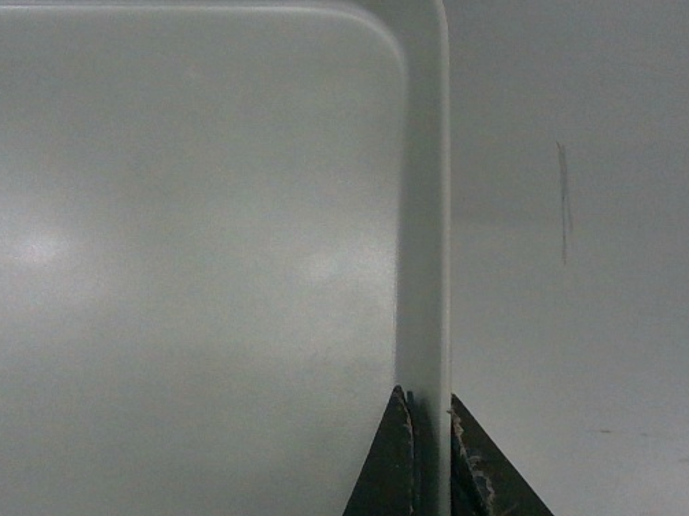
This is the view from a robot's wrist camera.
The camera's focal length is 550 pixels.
Between the spot at 192,55 and the spot at 349,310, the nearer to the camera turns out to be the spot at 349,310.
The depth of the spot at 149,19 is 5.4 inches.
The image puts the spot at 208,334 at a depth of 4.4 inches.
The straight-line distance between the spot at 208,334 and the spot at 102,337 is 0.9 inches.
The real-world distance between the spot at 192,55 and the spot at 349,310 is approximately 2.9 inches.
The direct distance between the spot at 315,500 and the spot at 149,19 works out to 4.6 inches.
The camera is separated from the spot at 315,500 by 3.9 inches.
From where the picture was taken, the spot at 167,211 is about 4.8 inches away.
